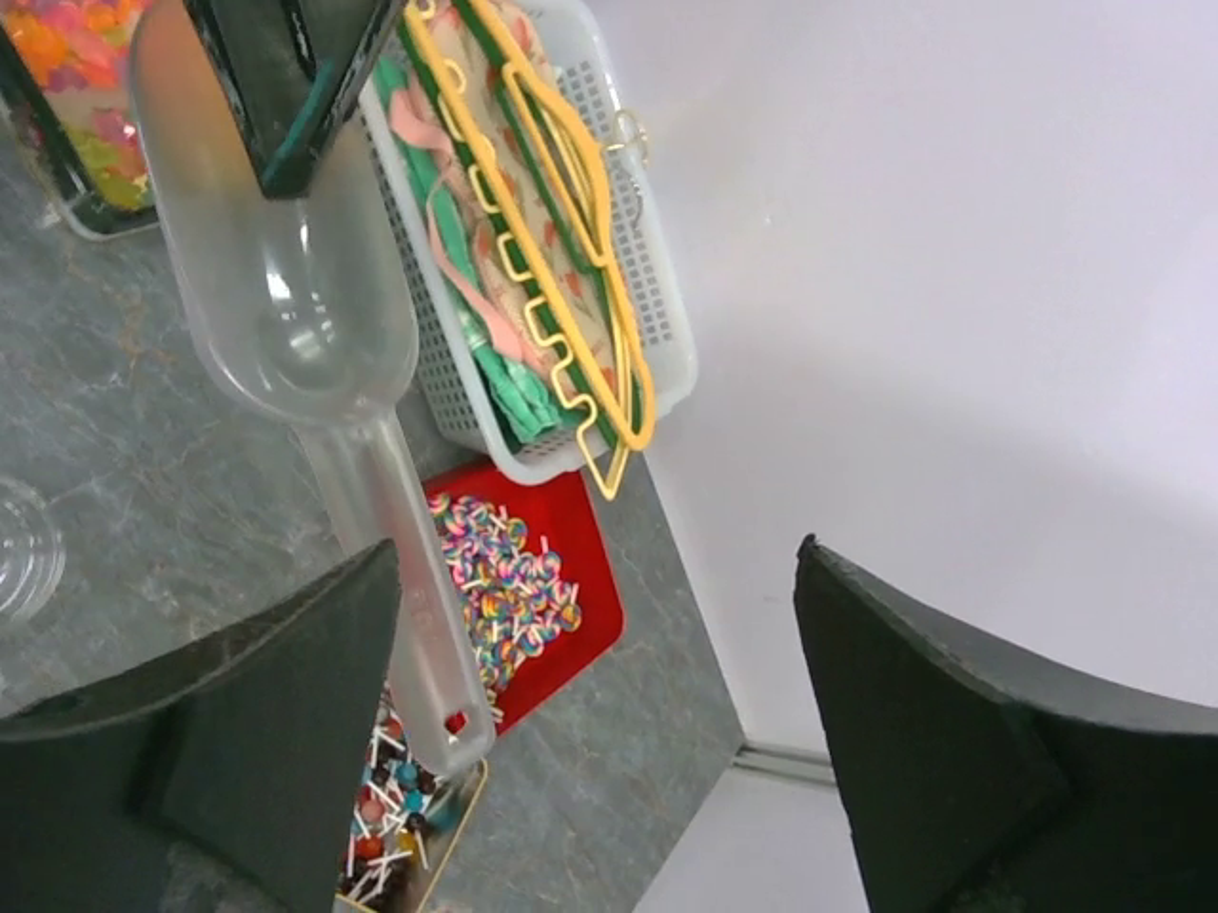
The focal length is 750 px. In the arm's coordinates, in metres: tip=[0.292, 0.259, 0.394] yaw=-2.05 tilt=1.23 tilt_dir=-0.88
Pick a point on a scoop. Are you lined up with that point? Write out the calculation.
Scoop: at (294, 284)
Where the gripper would land if lowered straight down: (82, 585)
Offset right in the picture ≈ -0.021 m, after correcting for the viewing angle (in raw pixels, the point is right of the landing spot)
Offset up in the picture ≈ 0.082 m
Picture right, in the arm's axes = (cos(yaw), sin(yaw)) = (cos(-2.05), sin(-2.05)) = (-0.461, -0.887)
Picture up, in the arm's axes = (-sin(yaw), cos(yaw)) = (0.887, -0.461)
Move = offset right * picture right + offset up * picture up = -0.021 * (-0.461, -0.887) + 0.082 * (0.887, -0.461) = (0.082, -0.019) m
Goal = tip + move = (0.292, 0.259) + (0.082, -0.019) = (0.374, 0.240) m
Distance to move = sqrt(0.082^2 + (-0.019)^2) = 0.084 m
Lined up (within 0.02 m)? 0.084 >= 0.02, so no
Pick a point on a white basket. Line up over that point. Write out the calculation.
White basket: at (450, 379)
Where the gripper would land if lowered straight down: (82, 585)
Offset right in the picture ≈ 0.190 m
Offset up in the picture ≈ 0.144 m
Picture right, in the arm's axes = (cos(yaw), sin(yaw)) = (cos(-2.05), sin(-2.05)) = (-0.461, -0.887)
Picture up, in the arm's axes = (-sin(yaw), cos(yaw)) = (0.887, -0.461)
Move = offset right * picture right + offset up * picture up = 0.190 * (-0.461, -0.887) + 0.144 * (0.887, -0.461) = (0.040, -0.235) m
Goal = tip + move = (0.292, 0.259) + (0.040, -0.235) = (0.332, 0.024) m
Distance to move = sqrt(0.040^2 + (-0.235)^2) = 0.238 m
Lined up before the move (within 0.02 m)? 0.238 >= 0.02, so no
